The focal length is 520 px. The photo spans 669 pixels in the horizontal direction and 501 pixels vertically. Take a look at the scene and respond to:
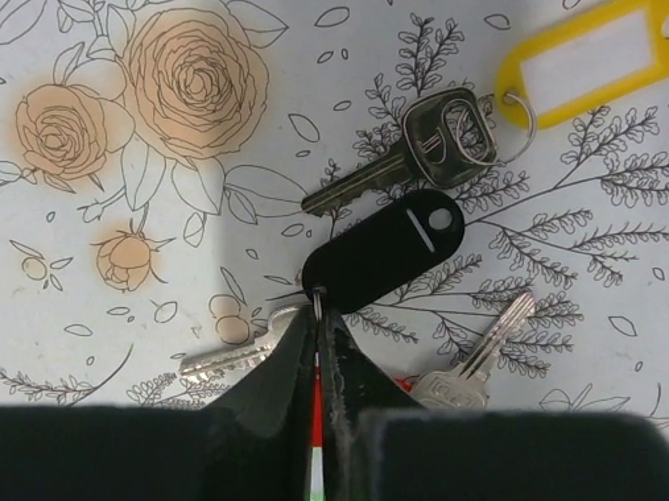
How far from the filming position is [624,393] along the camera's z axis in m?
0.157

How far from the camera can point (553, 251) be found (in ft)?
0.470

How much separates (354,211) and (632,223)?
75mm

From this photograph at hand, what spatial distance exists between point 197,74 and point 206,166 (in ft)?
0.079

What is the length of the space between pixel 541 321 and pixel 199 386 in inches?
4.22

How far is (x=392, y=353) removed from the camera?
0.157 m

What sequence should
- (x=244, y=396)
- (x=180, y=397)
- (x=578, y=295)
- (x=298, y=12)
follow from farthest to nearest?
(x=180, y=397) → (x=578, y=295) → (x=298, y=12) → (x=244, y=396)

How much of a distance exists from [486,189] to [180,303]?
9.5 centimetres

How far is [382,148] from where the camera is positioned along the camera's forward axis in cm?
13.7

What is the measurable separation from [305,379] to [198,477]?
0.205 feet

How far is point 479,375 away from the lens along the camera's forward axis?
0.512ft

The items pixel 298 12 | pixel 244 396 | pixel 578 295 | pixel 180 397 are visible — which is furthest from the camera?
pixel 180 397

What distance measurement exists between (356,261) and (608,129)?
0.073m

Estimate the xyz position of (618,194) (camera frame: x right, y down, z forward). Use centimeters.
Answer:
(7.5, -1.5, 13.7)

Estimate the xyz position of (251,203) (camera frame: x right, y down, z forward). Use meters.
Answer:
(-0.023, -0.013, 0.144)

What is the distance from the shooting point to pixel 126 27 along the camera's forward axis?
13.1cm

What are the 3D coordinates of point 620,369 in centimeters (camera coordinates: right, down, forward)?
(8.5, 3.6, 15.4)

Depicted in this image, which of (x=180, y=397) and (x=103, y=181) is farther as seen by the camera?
(x=180, y=397)

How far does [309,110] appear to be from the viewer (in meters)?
0.135

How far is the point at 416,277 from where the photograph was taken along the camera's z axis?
5.74 inches

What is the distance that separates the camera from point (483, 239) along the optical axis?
0.470 feet

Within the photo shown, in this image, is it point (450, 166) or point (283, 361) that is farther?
point (450, 166)
